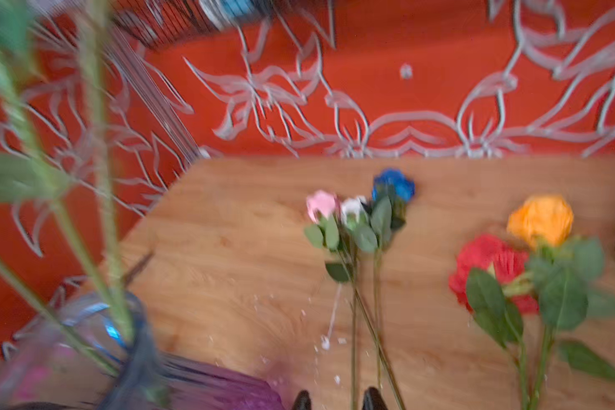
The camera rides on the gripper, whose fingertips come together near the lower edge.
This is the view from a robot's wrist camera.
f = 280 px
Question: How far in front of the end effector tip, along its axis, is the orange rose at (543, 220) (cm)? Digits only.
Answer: 24.2

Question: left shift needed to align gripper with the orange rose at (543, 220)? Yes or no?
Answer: No

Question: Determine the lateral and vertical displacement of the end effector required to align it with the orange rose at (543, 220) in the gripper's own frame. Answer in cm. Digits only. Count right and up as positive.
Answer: [24.7, -4.0]

